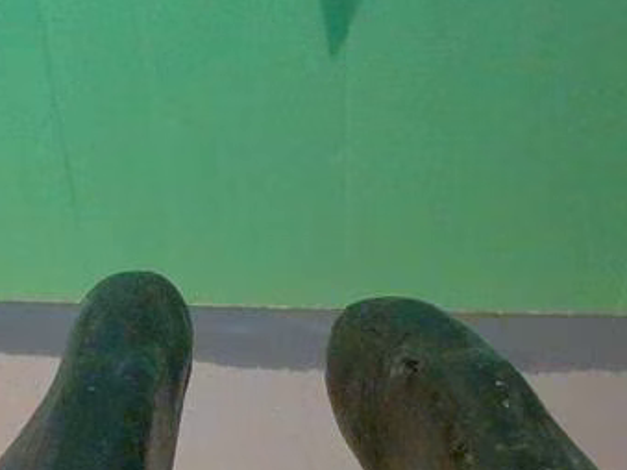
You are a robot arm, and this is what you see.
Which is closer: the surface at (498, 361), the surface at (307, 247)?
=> the surface at (498, 361)
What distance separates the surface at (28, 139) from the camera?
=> 12.0 inches
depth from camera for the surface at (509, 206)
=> 12.4 inches
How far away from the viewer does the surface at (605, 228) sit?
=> 12.6 inches
